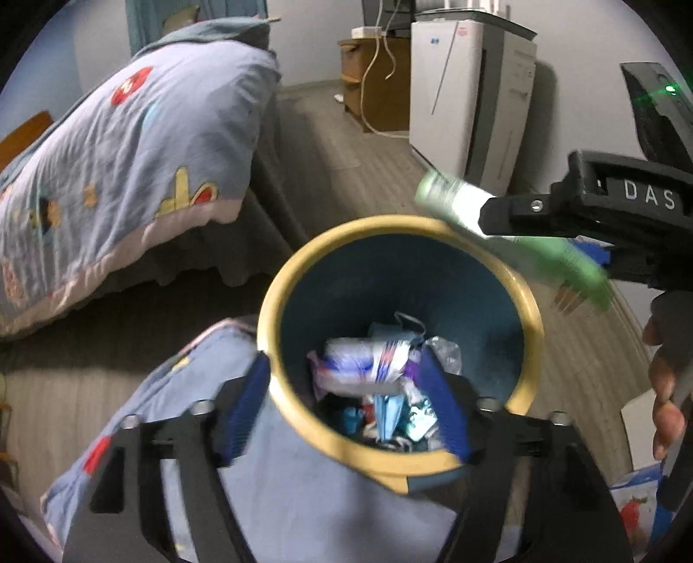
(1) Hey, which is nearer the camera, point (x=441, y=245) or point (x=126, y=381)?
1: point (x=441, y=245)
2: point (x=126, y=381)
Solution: 1
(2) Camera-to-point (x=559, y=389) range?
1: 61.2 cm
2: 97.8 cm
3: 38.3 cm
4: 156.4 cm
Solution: 3
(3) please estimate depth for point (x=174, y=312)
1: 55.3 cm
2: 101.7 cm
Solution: 1
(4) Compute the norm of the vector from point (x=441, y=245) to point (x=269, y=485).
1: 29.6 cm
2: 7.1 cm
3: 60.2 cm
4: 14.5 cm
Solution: 1
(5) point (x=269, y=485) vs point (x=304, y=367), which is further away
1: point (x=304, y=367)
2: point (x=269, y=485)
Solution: 1
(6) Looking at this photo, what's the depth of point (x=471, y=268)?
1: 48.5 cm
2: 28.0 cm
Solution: 2
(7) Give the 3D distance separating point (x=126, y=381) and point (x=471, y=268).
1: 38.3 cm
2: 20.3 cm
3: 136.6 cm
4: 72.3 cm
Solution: 4
